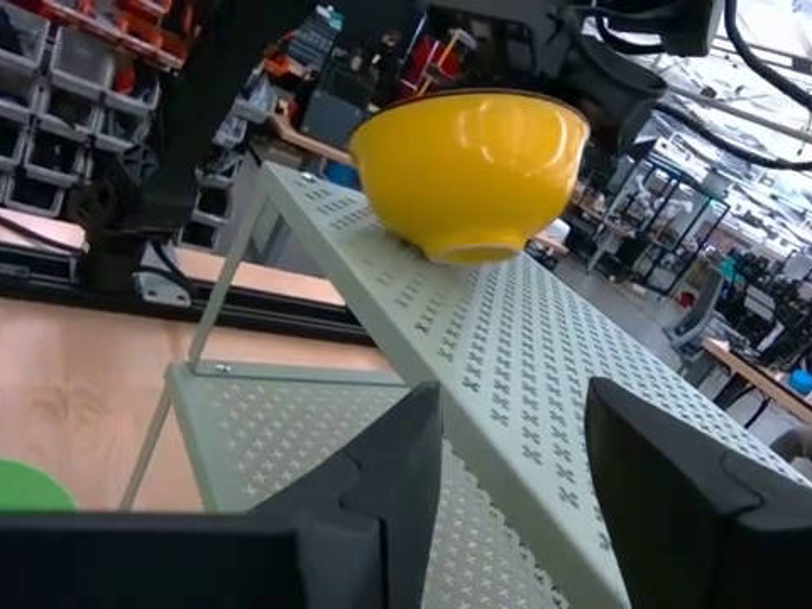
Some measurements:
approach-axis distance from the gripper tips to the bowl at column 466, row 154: 6 inches
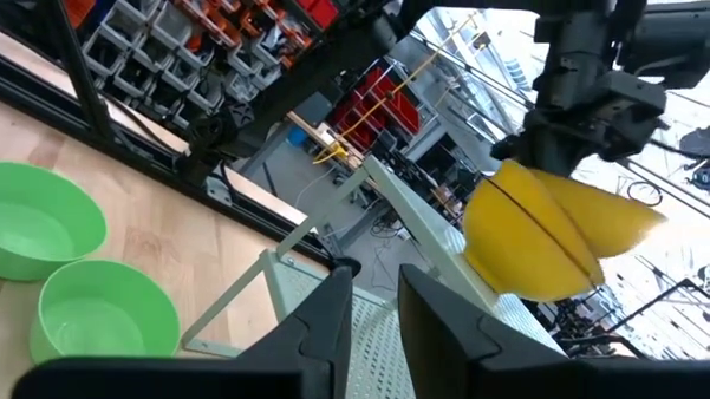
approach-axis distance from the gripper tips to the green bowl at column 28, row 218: 10 inches
